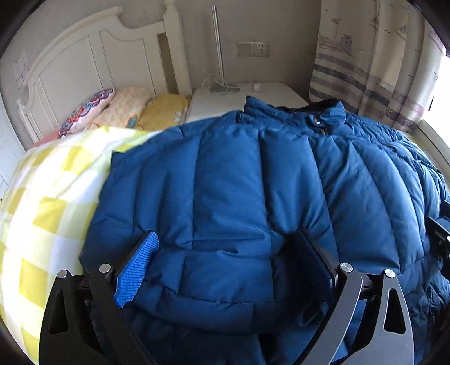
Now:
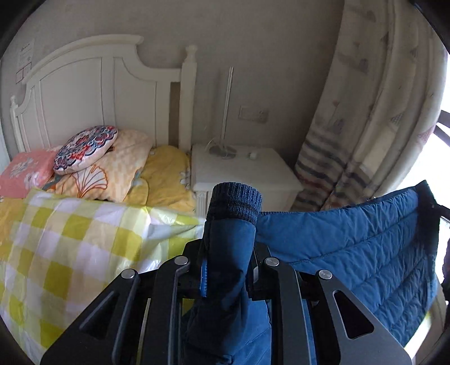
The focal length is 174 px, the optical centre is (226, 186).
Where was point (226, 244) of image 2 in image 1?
moved
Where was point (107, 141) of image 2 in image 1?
[102, 100]
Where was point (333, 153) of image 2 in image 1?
[348, 74]
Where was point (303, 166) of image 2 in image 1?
[316, 92]
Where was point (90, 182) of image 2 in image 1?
hidden
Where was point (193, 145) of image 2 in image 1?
[194, 90]
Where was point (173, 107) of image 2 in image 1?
[166, 57]
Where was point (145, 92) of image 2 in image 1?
[135, 50]
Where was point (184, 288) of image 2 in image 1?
on the gripper
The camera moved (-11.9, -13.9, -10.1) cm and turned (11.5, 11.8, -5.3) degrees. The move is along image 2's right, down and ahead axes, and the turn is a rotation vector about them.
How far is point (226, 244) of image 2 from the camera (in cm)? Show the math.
Same point in image 1: it moved, so can't triangulate
Depth ≈ 8.4 cm
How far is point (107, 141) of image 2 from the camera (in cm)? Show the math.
Same point in image 1: (102, 100)
Lens distortion: too large to triangulate
Depth ≈ 61.5 cm
